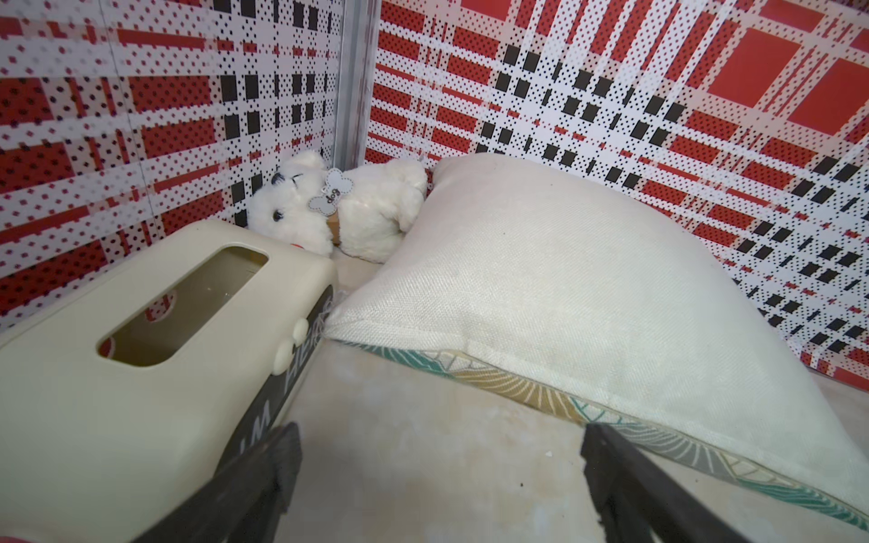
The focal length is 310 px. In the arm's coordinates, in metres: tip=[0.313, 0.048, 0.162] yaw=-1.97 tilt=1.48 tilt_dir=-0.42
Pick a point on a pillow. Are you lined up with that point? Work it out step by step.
Pillow: at (564, 292)
Where the gripper would land if it went straight down: below the image
Offset right in the image ~ 0.097 m
Offset up in the image ~ 0.123 m
Image right, in the arm's axes = (cos(yaw), sin(yaw)) = (cos(-1.97), sin(-1.97)) = (-0.389, -0.921)
Image up, in the arm's axes = (-sin(yaw), cos(yaw)) = (0.921, -0.389)
Move = offset right * image right + offset up * image up = 0.097 * (-0.389, -0.921) + 0.123 * (0.921, -0.389) = (0.076, -0.137) m
New position = tip + move = (0.313, 0.048) + (0.076, -0.137) = (0.389, -0.089) m
Length of the move = sqrt(0.076**2 + (-0.137)**2) = 0.157 m
Lined up (within 0.02 m)? 0.157 >= 0.02, so no
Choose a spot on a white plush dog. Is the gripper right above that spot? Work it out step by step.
White plush dog: at (344, 207)
Where the gripper would land if it went straight down: below the image
Offset right in the image ~ -0.097 m
Offset up in the image ~ 0.289 m
Image right, in the arm's axes = (cos(yaw), sin(yaw)) = (cos(-1.97), sin(-1.97)) = (-0.389, -0.921)
Image up, in the arm's axes = (-sin(yaw), cos(yaw)) = (0.921, -0.389)
Move = offset right * image right + offset up * image up = -0.097 * (-0.389, -0.921) + 0.289 * (0.921, -0.389) = (0.304, -0.023) m
New position = tip + move = (0.313, 0.048) + (0.304, -0.023) = (0.617, 0.025) m
Length of the move = sqrt(0.304**2 + (-0.023)**2) = 0.305 m
Lined up (within 0.02 m)? 0.305 >= 0.02, so no
